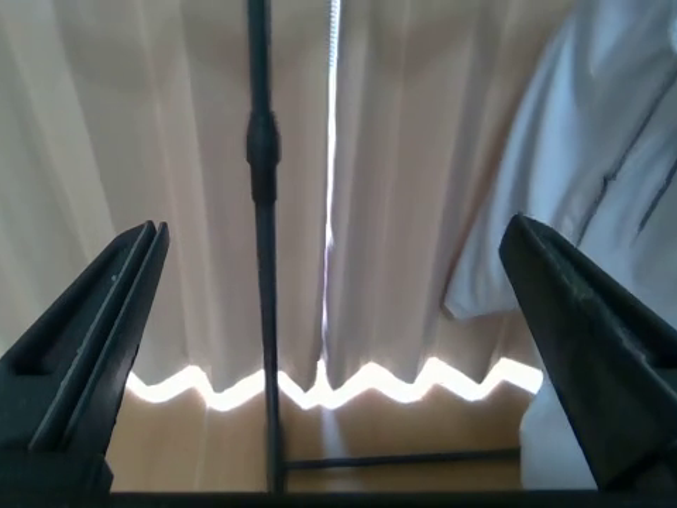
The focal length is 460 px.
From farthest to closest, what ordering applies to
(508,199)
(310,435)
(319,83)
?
(310,435) > (508,199) > (319,83)

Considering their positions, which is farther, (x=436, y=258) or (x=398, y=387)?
(x=398, y=387)

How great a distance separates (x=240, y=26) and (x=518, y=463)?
3.510 feet

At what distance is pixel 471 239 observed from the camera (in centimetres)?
92.0

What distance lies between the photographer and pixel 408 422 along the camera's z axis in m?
1.140

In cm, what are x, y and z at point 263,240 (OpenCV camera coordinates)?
(-8.5, -1.5, 50.1)

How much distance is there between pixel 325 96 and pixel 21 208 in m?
0.598

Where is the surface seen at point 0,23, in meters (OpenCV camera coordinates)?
(-0.492, -0.337, 0.620)

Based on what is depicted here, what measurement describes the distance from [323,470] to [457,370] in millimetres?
425

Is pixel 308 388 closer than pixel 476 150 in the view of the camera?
No

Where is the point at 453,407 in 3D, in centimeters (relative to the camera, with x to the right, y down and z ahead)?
(28.4, 38.4, 117.7)

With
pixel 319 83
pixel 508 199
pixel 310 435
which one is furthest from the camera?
pixel 310 435

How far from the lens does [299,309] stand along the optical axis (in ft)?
3.273

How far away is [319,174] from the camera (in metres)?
0.791

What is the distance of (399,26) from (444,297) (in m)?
0.573

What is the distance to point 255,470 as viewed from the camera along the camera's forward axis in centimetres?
100.6

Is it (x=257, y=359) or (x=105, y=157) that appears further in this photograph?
(x=257, y=359)

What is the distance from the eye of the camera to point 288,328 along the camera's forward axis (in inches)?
40.96

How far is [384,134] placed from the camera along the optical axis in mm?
779

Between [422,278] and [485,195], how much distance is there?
8.33 inches

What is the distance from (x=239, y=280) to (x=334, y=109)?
1.324 ft

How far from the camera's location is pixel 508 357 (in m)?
1.185

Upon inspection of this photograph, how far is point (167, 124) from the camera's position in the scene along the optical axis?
2.376 ft
